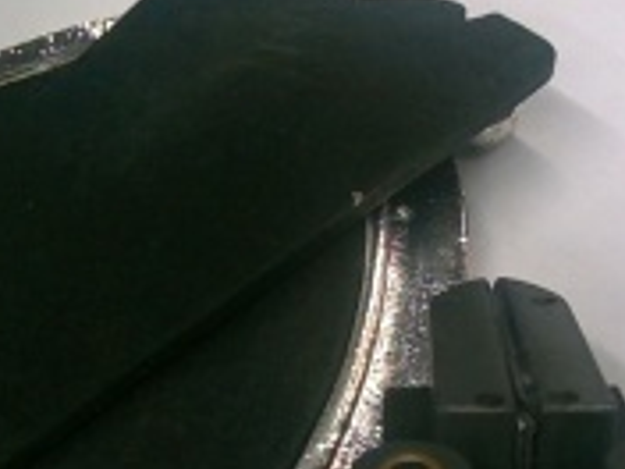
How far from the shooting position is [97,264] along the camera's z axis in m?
0.106

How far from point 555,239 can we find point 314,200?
0.044 metres

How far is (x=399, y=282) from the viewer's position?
3.85 inches

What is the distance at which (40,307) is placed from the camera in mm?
104

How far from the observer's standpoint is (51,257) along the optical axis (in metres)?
0.108

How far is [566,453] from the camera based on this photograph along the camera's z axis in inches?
2.66

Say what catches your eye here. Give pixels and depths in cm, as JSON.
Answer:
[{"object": "black stand leg", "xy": [111, 229], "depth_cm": 10.9}]

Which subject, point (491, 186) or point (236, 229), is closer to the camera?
point (236, 229)

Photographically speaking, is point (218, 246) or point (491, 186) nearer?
point (218, 246)

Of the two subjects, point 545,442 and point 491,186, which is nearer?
point 545,442

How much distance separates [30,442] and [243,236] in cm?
3.5

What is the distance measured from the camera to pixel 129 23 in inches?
5.72

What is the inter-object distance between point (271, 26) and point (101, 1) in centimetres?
5.8

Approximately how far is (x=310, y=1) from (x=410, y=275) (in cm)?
6.1

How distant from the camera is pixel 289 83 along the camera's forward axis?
0.122 m

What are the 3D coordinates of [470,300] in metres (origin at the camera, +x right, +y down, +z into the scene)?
(0.019, 0.008, 0.091)

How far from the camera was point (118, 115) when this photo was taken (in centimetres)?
12.6

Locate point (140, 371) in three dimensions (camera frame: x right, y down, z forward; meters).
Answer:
(-0.020, 0.017, 0.096)
